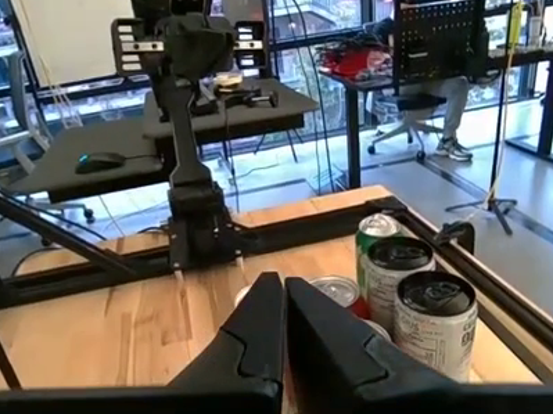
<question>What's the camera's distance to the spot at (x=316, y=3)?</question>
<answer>Roughly 347.7 cm.</answer>
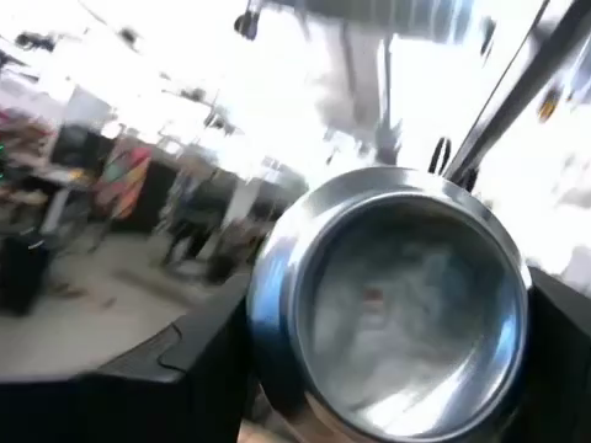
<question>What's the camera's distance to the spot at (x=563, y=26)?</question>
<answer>Roughly 130.0 cm.</answer>
